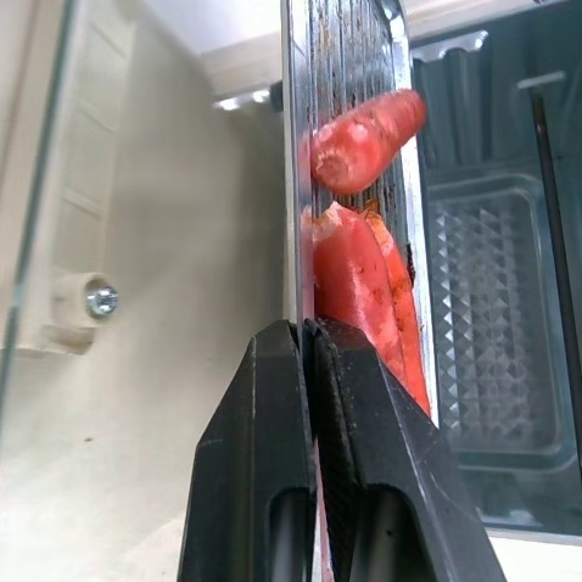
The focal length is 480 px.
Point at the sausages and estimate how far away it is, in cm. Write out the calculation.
Position in the image: (358, 134)
Edge pixels: (347, 110), (388, 166)
Size in pixels = sqrt((388 - 347)^2 + (166 - 110)^2) = 69 px
Real size: about 2.0 cm
Distance = focal length * real size / size in pixels = 480 * 2.0 / 69 = 13.9 cm
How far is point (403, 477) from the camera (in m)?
0.057
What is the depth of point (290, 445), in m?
0.062
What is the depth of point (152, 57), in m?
0.224
